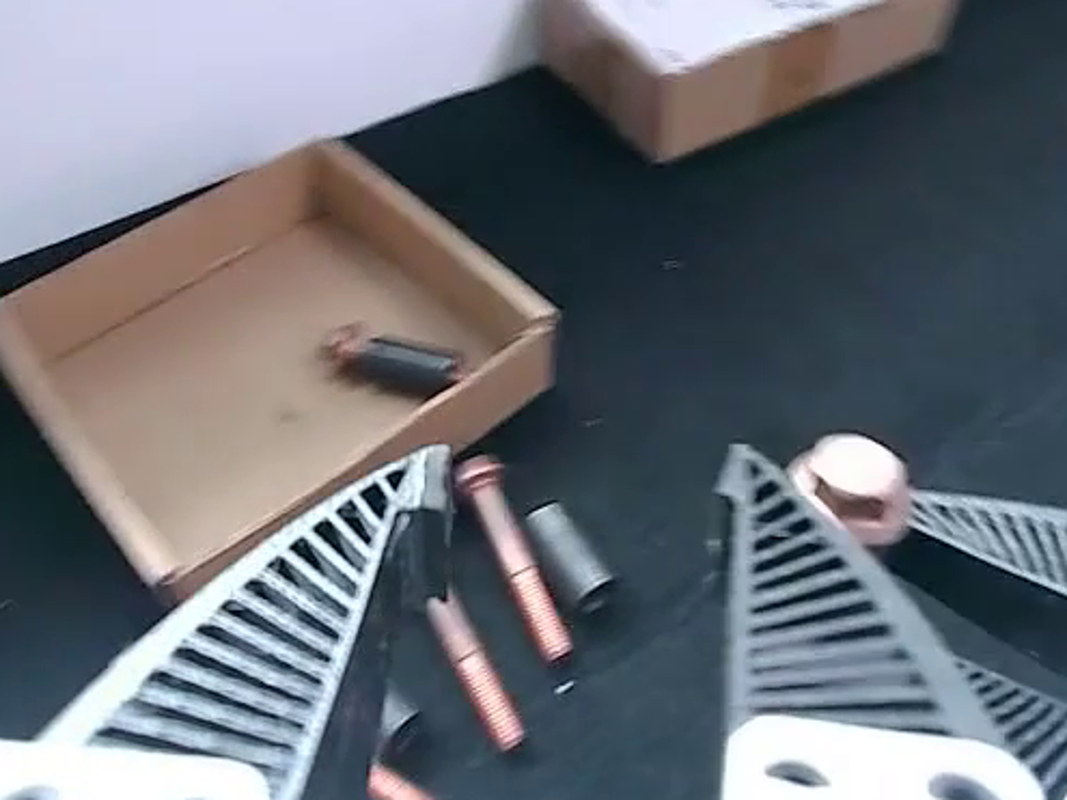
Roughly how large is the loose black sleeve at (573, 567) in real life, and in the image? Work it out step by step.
True size ~ 3.8 cm
Endpoints: (539, 508), (598, 609)
Size in pixels = sqrt((598 - 539)**2 + (609 - 508)**2) = 117 px
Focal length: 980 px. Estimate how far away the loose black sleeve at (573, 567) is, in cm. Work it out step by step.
Depth = focal length * true size / size in pixels = 980 * 3.8 / 117 = 31.8 cm
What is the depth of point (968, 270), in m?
0.418
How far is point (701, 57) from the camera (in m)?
0.433
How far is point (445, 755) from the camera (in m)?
0.286
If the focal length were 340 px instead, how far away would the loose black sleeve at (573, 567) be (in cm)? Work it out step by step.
Depth = focal length * true size / size in pixels = 340 * 3.8 / 117 = 11.0 cm
